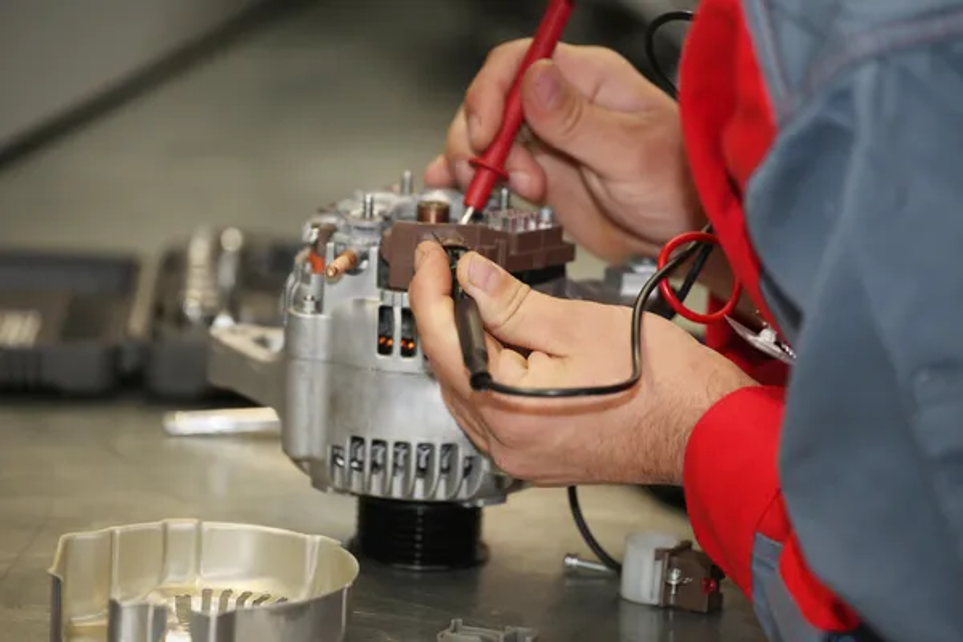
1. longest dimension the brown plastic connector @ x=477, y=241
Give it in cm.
around 7.5 centimetres
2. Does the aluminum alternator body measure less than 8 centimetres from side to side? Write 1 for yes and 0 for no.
0
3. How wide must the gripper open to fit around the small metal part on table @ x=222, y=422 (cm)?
around 1.2 centimetres
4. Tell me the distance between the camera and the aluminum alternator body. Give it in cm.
around 100.4 centimetres
